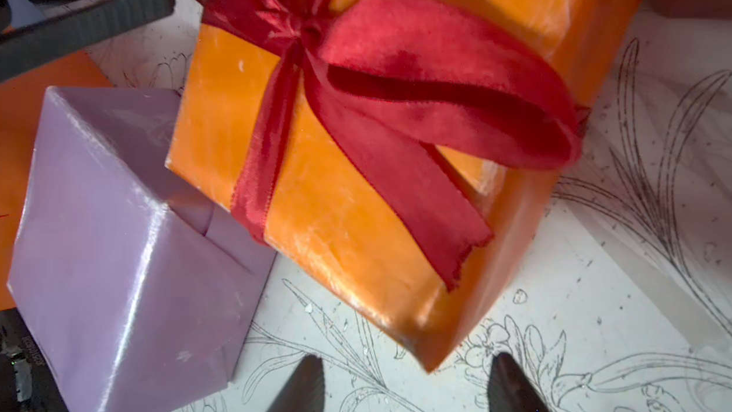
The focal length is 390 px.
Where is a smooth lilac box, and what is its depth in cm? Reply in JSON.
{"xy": [138, 272], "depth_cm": 17.4}
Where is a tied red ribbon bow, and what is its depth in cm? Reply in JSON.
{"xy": [419, 79], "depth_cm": 9.0}
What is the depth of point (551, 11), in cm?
9.0
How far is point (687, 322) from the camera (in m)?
0.140
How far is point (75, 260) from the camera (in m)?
0.203
